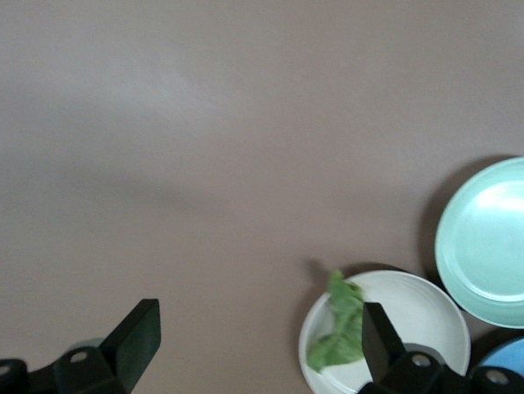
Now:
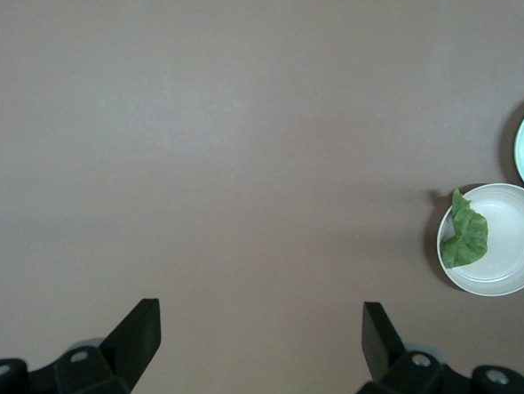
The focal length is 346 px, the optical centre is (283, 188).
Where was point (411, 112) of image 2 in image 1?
[308, 144]
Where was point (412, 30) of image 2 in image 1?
[330, 27]
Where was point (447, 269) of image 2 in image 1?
[310, 371]
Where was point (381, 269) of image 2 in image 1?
[229, 349]
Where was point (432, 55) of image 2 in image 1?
[353, 70]
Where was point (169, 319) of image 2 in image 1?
out of view
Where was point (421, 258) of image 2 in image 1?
[286, 346]
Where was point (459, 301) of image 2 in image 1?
out of view
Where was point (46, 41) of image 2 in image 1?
out of view
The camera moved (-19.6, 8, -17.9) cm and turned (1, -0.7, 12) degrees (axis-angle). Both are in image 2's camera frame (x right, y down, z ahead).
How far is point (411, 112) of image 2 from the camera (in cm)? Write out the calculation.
In image 1: (308, 144)
Lens distortion: small
Corrected for the turn = (308, 144) rotated by (-1, 0.7, -12) degrees = (303, 145)
Shift in x = 303 - 411 = -108 px
Pixels from centre = 303 - 283 = 20 px
Depth = (focal length * move right - pixels from centre * move ahead) / shift = (346 * (-19.6) - 20 * (-17.9)) / (-108) = (-6781.6 - (-358)) / (-108) = -6423.6 / (-108) = 59.5 cm
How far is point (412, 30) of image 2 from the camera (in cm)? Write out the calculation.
In image 1: (330, 27)
Lens distortion: small
Corrected for the turn = (330, 27) rotated by (-1, 0.7, -12) degrees = (300, 27)
Shift in x = 300 - 412 = -112 px
Pixels from centre = 300 - 283 = 17 px
Depth = (focal length * move right - pixels from centre * move ahead) / shift = (346 * (-19.6) - 17 * (-17.9)) / (-112) = (-6781.6 - (-304.3)) / (-112) = -6477.3 / (-112) = 57.8 cm
